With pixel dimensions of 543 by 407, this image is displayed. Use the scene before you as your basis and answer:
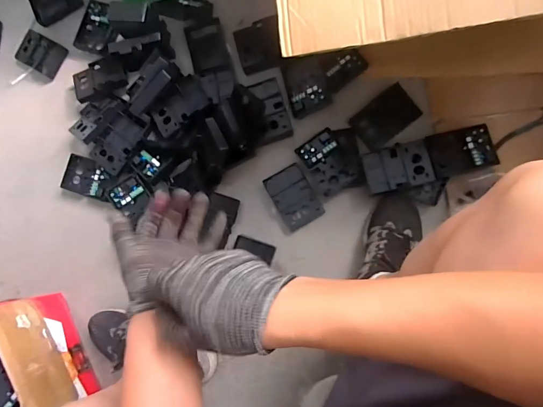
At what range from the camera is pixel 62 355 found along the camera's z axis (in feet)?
2.369

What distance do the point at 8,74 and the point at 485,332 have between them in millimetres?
1080

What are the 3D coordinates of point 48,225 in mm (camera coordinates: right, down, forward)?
(-548, 55, 865)

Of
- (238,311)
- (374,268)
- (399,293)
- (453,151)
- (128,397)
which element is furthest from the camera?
(453,151)

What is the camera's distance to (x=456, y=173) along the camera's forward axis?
72.1 cm

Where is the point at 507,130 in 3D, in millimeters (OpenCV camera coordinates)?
(467, -146, 725)

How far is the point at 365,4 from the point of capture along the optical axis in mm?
454

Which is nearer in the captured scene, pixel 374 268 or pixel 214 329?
pixel 214 329

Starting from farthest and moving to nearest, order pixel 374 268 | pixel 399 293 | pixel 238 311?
pixel 374 268 → pixel 238 311 → pixel 399 293

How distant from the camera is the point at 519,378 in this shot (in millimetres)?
218

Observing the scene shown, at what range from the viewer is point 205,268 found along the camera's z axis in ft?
1.022

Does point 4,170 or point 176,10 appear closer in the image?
point 176,10

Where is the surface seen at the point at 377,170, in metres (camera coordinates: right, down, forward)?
(0.207, -0.065, 0.711)

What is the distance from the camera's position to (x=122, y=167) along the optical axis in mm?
785

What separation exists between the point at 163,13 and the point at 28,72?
38.2cm

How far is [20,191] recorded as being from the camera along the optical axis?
0.870 metres

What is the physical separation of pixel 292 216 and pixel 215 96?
1.000 ft

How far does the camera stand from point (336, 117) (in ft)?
2.553

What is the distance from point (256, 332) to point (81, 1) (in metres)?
0.956

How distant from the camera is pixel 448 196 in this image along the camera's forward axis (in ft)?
2.373

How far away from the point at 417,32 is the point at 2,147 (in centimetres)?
94.1

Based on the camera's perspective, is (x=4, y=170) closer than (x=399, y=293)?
No

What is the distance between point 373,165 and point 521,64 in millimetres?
362
